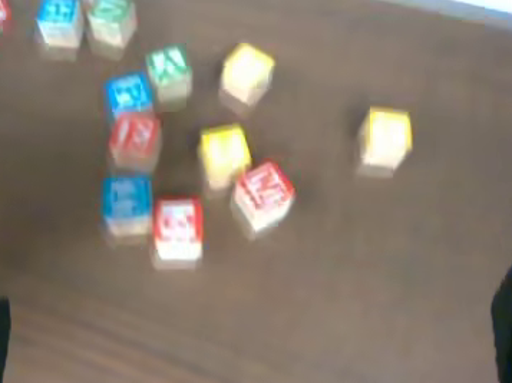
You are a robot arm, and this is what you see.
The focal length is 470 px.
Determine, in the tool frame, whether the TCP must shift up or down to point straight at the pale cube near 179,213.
To aim directly at the pale cube near 179,213, the end effector must shift, in its own frame, down.
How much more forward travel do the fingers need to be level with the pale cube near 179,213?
7.4 inches more.
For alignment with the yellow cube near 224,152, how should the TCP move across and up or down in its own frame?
It's 0.2 inches left and 3.0 inches down in the gripper's frame.
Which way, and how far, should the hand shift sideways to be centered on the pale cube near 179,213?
That's 1.3 inches left.
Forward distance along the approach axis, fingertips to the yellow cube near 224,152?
9.0 inches or so.
